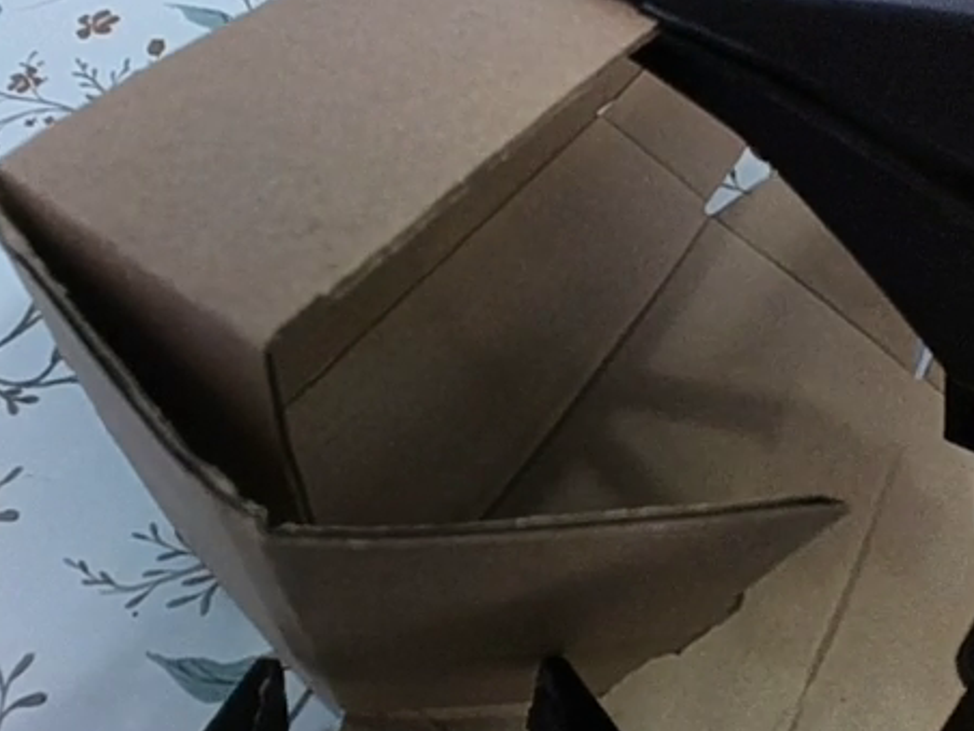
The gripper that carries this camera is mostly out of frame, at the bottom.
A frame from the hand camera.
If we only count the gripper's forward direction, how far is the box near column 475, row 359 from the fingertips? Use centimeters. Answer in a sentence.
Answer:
To be level with the box near column 475, row 359, the gripper must still advance 9.6 centimetres.
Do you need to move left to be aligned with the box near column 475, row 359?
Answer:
No.
